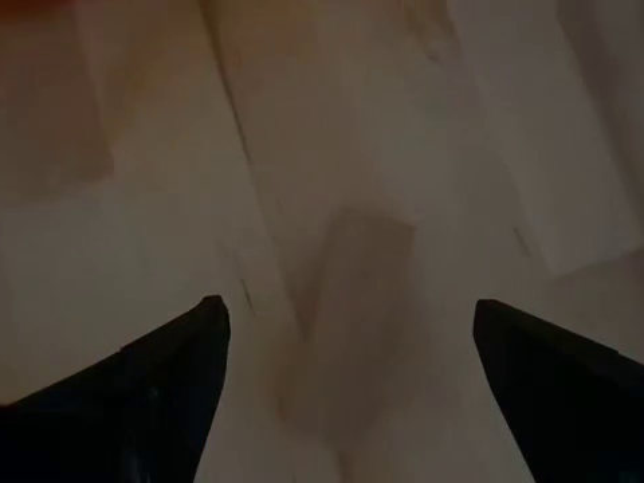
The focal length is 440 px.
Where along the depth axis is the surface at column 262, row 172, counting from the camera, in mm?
roughly 161 mm
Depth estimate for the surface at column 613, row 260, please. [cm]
roughly 16.2 cm
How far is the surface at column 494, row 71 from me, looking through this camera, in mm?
roughly 169 mm
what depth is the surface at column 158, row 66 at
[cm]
roughly 16.4 cm
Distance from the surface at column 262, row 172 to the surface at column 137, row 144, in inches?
roughly 1.9 in
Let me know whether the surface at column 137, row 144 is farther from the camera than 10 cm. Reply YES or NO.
YES
